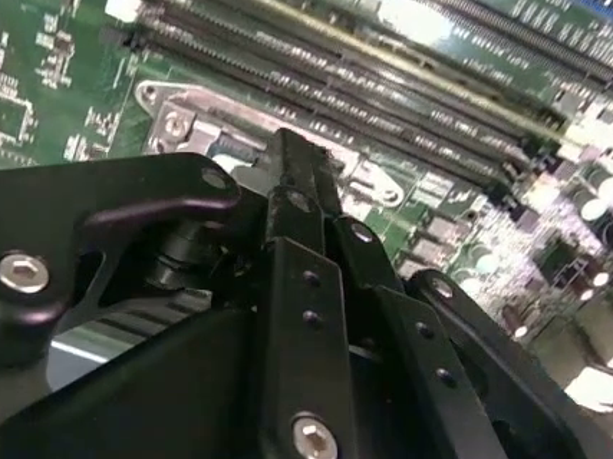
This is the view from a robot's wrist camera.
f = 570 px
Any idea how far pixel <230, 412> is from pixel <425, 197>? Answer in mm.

159

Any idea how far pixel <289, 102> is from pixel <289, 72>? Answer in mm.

11

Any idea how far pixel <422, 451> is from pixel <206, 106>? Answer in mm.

143

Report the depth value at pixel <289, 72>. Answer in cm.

18.7

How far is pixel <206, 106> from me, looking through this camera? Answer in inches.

7.6

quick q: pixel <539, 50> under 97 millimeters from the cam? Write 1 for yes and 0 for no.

0

